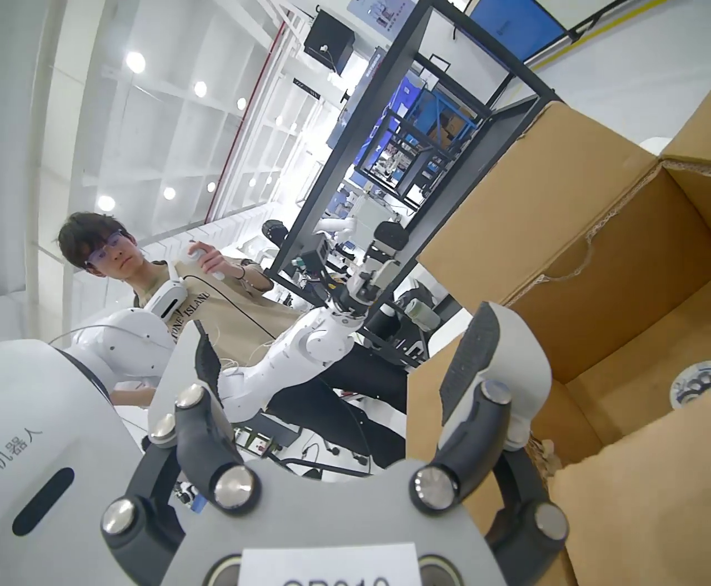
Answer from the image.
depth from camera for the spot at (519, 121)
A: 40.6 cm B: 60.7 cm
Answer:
B
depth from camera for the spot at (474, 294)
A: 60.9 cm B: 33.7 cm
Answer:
B
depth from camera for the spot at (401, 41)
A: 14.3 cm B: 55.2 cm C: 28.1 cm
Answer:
B
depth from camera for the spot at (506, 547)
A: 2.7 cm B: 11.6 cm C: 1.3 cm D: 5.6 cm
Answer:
D
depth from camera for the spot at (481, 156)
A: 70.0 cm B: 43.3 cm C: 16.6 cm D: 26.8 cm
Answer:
A
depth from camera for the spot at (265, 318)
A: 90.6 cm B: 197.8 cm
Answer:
A
